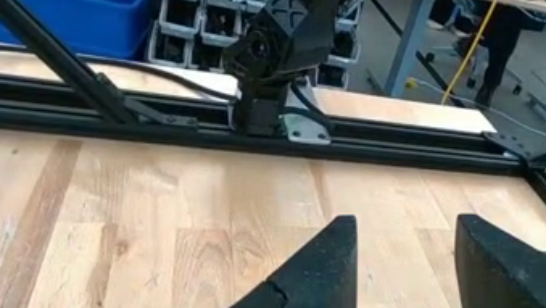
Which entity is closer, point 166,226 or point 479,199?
point 166,226

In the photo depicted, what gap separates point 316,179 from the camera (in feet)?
1.854

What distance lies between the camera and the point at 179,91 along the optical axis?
662 mm

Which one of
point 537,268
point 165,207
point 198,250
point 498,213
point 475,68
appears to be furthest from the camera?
point 475,68

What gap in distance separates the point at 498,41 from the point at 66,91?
9.311 feet

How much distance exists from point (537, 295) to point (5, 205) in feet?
1.519

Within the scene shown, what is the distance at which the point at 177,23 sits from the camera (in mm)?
2167

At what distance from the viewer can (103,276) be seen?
0.410 meters

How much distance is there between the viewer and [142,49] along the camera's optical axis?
2188mm

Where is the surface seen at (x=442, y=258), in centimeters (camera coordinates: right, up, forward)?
(16.6, -10.3, 49.2)

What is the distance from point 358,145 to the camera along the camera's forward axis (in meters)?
0.604

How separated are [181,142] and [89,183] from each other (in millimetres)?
106

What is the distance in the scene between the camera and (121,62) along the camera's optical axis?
27.37 inches

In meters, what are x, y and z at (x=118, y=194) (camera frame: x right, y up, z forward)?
(-0.135, -0.036, 0.490)

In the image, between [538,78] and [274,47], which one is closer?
[274,47]

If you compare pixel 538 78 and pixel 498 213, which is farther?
pixel 538 78

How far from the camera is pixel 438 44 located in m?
3.390

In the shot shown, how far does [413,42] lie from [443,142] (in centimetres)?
203.5

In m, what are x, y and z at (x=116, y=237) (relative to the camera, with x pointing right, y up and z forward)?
(-0.124, -0.067, 0.445)

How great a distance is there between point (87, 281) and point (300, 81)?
31.5cm

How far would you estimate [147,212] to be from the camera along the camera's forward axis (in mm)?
479

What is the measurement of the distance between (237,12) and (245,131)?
1.648 meters

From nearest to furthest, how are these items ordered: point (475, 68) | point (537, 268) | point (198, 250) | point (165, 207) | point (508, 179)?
point (537, 268), point (198, 250), point (165, 207), point (508, 179), point (475, 68)
